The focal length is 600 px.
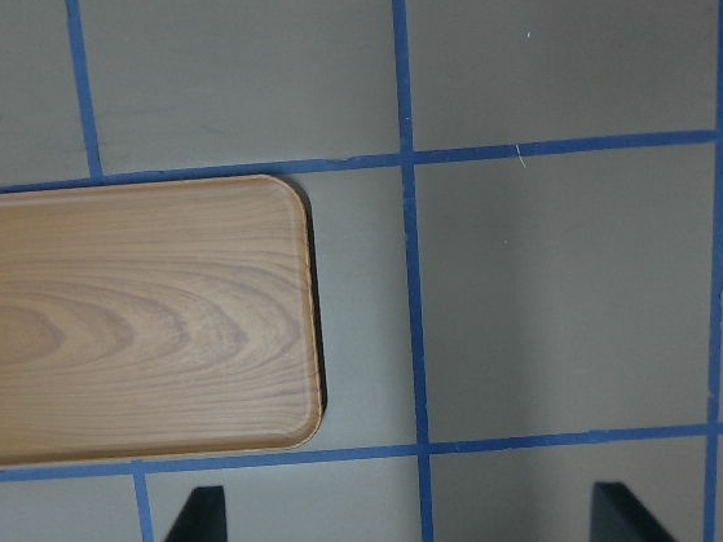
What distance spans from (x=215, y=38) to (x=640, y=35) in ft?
1.05

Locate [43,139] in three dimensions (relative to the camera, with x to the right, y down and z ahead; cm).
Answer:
(-24.7, -10.2, 46.5)

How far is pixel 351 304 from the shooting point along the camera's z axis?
48.3cm

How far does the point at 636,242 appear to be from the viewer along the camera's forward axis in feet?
1.56

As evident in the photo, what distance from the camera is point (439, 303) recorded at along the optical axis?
483 millimetres

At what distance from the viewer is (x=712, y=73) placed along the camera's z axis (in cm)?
45.5

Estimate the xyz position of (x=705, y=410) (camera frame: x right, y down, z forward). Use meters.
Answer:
(0.286, 0.116, 0.495)

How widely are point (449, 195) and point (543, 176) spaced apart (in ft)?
0.24

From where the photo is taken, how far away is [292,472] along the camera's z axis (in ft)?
1.66

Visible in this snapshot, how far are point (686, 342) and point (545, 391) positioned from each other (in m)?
0.12

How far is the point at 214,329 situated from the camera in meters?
0.48

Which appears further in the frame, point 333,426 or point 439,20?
point 333,426

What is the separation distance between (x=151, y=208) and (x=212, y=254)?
59mm

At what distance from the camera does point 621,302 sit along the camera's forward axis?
48.2 centimetres

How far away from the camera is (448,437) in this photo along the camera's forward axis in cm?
50.1

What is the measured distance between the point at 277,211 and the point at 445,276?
143 millimetres

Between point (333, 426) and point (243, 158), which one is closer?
point (243, 158)

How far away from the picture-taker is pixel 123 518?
51.3 cm

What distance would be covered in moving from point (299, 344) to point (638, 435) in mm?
293

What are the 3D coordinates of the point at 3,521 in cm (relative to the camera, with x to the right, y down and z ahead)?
(-31.2, 21.9, 51.4)

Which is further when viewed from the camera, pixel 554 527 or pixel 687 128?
pixel 554 527
